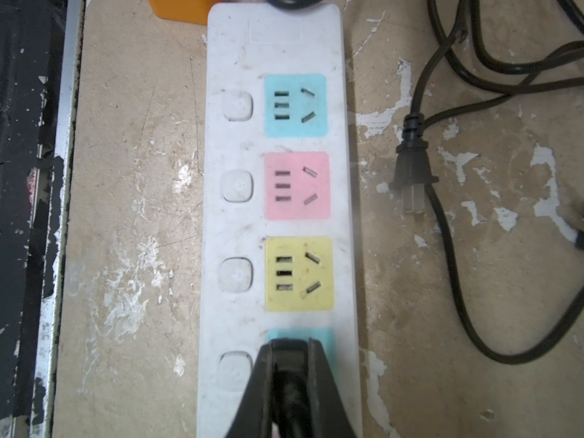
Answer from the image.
From the viewpoint of this photo, the tabletop at (133, 152) is 15.7 cm away.
Seen from the camera, the black plug at (286, 358) lies at a depth of 8.8 cm.
Looking at the point at (268, 181) and the point at (71, 244), what sits nearer the lens is the point at (268, 181).
The distance between the lens and the point at (166, 291) is 14.7 cm.
The scene depth at the point at (536, 166) is 16.9 cm.
The distance separating the tabletop at (133, 152) and the black plug at (286, 358) is roughly 15.1 cm.
